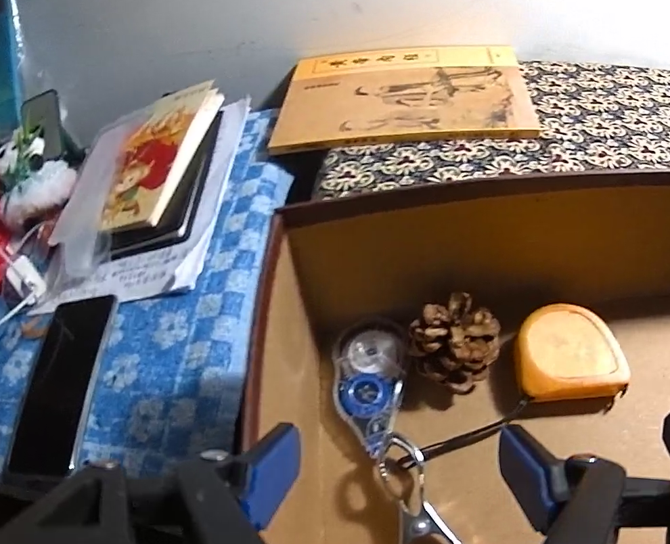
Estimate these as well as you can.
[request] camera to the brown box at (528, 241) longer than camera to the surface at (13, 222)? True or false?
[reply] False.
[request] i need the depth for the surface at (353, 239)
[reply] 25.6 centimeters.
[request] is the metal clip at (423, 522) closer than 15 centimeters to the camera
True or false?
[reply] False.
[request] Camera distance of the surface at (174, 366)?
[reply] 34.2 centimeters.
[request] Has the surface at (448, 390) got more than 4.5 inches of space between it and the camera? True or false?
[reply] True.
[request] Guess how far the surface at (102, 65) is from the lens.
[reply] 56.1 centimeters.
